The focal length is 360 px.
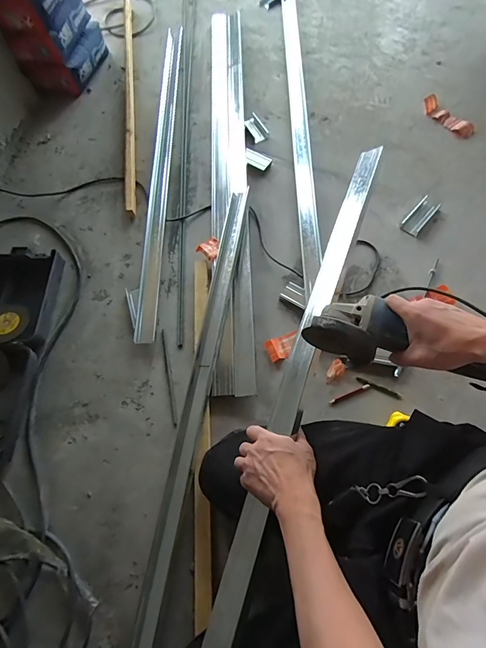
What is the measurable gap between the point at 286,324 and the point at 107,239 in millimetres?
536

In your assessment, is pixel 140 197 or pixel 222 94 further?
pixel 222 94

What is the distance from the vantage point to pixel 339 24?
128.2 cm

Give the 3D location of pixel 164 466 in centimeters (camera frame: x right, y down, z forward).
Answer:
(-16.1, 29.1, 73.6)

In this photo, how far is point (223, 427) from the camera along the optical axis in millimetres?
761

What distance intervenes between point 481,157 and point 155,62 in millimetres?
1081

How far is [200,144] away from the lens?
1079mm

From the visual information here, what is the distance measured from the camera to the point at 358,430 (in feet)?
1.763

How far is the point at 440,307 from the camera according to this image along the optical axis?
46.8 cm

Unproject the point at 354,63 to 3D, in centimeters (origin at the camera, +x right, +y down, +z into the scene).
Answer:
(36.4, -84.7, 117.5)

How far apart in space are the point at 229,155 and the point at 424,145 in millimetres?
556

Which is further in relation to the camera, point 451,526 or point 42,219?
point 42,219

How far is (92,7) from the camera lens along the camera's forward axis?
1336 millimetres

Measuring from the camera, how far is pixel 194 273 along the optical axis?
90.0 cm

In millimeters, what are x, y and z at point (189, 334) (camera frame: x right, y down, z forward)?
(-127, 26, 851)

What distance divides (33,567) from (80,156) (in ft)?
3.450

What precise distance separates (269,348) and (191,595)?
1.589 ft

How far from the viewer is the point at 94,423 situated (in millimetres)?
785

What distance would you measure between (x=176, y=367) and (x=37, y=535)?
0.411 meters

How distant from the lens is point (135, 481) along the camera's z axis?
0.729 meters

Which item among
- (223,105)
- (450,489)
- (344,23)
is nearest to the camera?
(450,489)

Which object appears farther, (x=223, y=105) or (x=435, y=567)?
(x=223, y=105)

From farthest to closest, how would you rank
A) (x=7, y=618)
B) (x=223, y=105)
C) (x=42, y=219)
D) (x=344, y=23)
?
(x=344, y=23)
(x=223, y=105)
(x=42, y=219)
(x=7, y=618)
